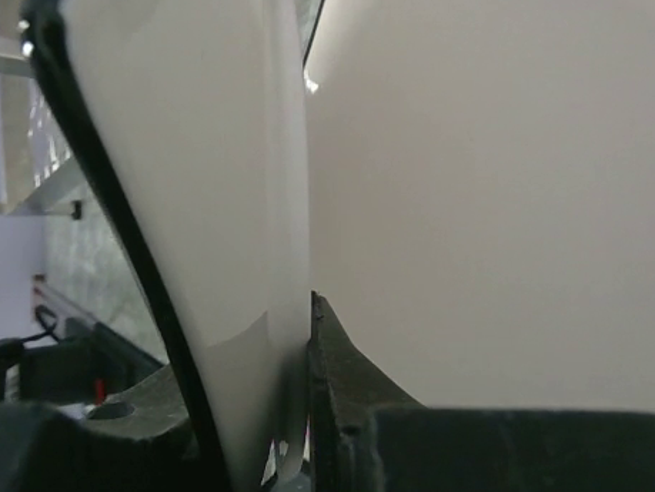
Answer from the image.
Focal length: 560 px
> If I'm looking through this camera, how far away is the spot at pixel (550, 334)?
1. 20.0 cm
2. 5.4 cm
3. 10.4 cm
1.
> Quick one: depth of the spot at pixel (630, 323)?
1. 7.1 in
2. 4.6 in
1.
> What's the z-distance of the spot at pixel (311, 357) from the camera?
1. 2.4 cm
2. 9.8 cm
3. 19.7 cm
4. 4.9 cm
2.
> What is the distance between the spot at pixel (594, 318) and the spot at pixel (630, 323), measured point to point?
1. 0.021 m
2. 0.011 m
2.
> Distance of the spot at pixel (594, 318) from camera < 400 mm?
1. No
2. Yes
2.
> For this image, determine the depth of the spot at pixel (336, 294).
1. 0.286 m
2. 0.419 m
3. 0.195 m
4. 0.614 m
1.
